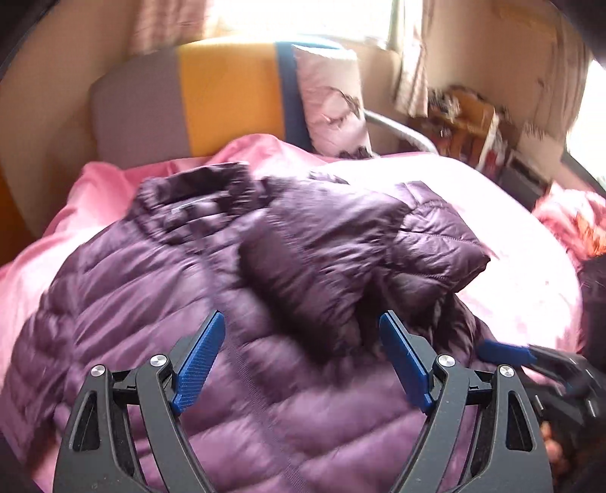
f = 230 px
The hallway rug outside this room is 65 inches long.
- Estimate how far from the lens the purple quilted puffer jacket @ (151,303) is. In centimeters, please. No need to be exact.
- Approximately 17cm
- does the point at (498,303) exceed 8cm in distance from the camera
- Yes
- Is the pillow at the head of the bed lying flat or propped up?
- The pillow is propped upright against the headboard.
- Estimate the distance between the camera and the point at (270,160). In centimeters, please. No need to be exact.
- Approximately 67cm
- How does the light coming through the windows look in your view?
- Very bright and overexposed
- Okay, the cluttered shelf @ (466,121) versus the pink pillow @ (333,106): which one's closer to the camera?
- The pink pillow
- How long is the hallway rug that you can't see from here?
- 65 inches
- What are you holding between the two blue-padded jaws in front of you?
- Nothing
